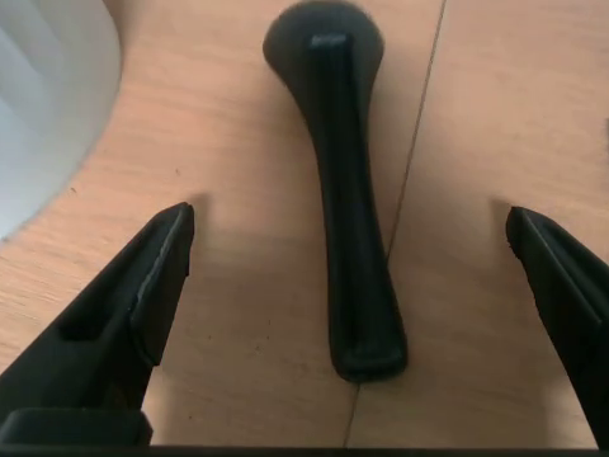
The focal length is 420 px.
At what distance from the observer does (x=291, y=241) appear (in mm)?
151

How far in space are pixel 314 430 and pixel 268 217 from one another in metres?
0.074

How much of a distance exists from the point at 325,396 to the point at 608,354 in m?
0.077

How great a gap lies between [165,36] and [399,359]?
0.162 m

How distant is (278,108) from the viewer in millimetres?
165

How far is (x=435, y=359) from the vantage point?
0.419ft

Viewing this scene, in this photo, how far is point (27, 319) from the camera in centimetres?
13.9

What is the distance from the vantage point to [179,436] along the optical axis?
124mm

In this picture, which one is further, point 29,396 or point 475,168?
point 475,168

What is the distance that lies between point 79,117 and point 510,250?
172 millimetres

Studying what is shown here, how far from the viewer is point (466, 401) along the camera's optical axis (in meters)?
0.123

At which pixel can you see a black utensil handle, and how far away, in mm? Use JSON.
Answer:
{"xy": [350, 292], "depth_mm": 122}

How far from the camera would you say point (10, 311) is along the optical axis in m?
0.140

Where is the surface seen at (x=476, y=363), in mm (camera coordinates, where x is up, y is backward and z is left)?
(-42, -126, -54)

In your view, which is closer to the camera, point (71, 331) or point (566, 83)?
point (71, 331)

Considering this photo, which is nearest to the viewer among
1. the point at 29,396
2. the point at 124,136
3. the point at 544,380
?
the point at 29,396

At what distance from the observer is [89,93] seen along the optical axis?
0.170 metres

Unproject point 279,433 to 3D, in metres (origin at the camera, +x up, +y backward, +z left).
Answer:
(-0.061, -0.123, 0.007)
